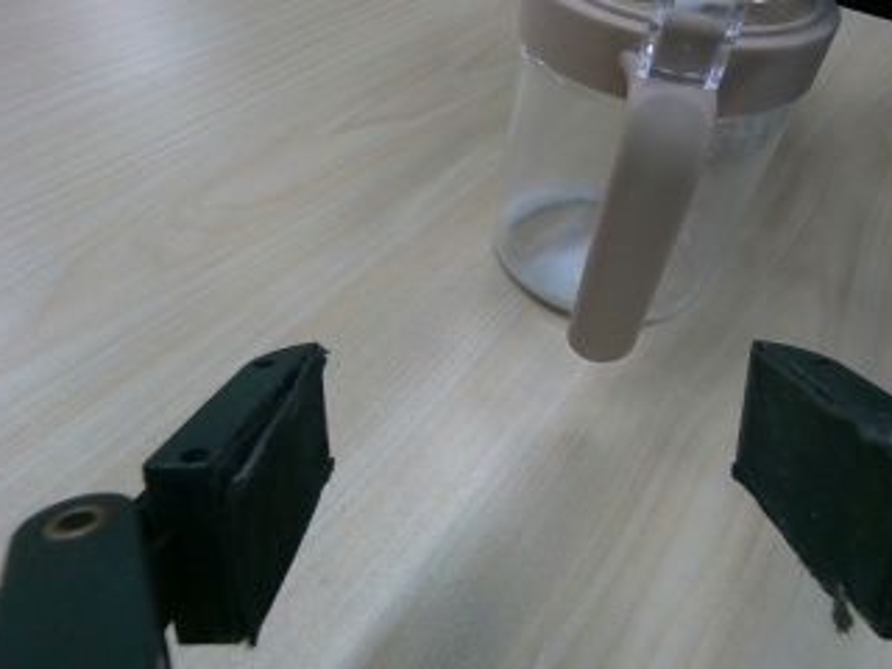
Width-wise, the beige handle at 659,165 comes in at 2 centimetres.
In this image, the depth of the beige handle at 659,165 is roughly 12 centimetres.
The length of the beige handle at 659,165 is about 7 centimetres.
